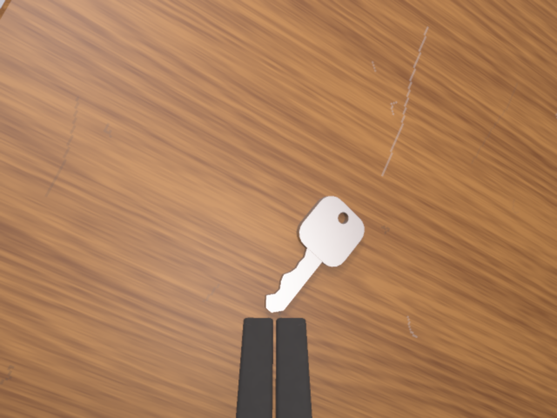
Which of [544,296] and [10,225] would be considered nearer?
[10,225]

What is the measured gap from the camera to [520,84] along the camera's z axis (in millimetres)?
199

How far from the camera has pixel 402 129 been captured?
0.602 ft

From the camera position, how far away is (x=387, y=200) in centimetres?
18.2

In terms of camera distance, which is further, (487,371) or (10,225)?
(487,371)

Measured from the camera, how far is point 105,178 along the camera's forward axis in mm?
153

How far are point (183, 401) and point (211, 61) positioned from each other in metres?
0.10

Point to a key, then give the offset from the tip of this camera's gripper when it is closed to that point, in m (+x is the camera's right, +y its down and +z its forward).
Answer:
[318, 246], offset (0.014, -0.019, 0.034)

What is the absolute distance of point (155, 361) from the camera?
0.515 feet

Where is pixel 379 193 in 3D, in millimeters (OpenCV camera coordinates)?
(35, -5, 181)

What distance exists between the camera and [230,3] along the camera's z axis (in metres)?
0.16

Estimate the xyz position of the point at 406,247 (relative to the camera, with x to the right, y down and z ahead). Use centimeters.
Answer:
(4.5, 1.4, 18.4)

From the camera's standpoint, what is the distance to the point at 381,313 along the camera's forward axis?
0.18 metres

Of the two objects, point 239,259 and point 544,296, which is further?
point 544,296

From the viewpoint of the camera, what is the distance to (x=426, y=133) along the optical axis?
0.19 metres

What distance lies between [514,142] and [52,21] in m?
0.17

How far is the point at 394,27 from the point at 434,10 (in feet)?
0.06

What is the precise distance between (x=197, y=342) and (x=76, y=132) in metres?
0.07
